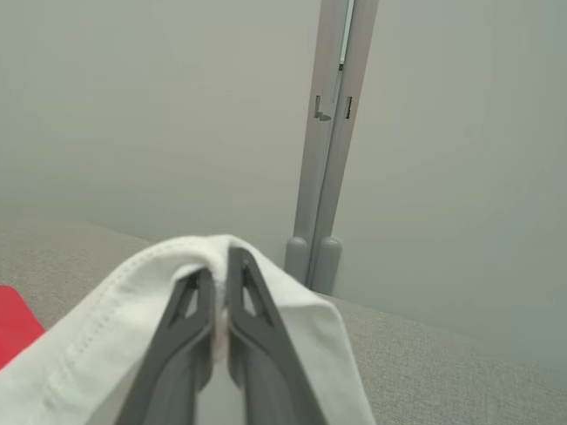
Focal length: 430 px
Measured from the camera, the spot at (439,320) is 79.9 centimeters away.
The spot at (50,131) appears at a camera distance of 83.4 centimeters.
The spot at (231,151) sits 73.9 centimeters from the camera.
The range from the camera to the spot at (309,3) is 60.4 centimeters.
